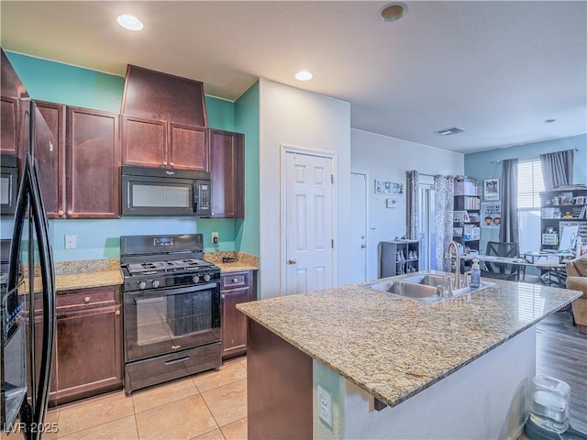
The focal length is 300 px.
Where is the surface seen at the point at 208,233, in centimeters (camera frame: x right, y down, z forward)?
(-95, 15, 340)

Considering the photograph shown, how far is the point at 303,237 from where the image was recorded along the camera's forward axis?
3.26 m

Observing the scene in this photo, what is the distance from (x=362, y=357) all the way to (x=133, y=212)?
93.4 inches

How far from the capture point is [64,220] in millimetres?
2703

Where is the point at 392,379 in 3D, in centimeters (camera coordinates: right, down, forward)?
(31, 50, 96)

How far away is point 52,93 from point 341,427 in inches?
132

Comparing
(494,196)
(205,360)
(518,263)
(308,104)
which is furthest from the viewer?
(494,196)

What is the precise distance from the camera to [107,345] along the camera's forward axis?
2361 mm

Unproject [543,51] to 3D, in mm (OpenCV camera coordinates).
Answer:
(2105, -1418, 2566)

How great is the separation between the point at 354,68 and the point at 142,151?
2.09 m

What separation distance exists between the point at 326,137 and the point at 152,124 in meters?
1.81

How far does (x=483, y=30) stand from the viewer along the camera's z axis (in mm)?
2258

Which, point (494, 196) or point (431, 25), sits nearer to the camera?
point (431, 25)

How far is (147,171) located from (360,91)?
2353mm

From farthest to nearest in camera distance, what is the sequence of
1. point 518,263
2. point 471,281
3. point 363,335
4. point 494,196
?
1. point 494,196
2. point 518,263
3. point 471,281
4. point 363,335

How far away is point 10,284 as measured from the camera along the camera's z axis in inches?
39.3

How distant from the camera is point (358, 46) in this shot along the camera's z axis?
244 cm

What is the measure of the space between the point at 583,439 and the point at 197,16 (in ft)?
11.9

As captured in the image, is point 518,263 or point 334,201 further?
point 518,263

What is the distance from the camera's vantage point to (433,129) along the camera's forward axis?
488 cm

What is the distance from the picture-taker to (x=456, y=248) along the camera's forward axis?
6.79 feet

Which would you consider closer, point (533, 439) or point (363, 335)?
point (363, 335)

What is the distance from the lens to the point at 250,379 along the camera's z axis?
5.55ft
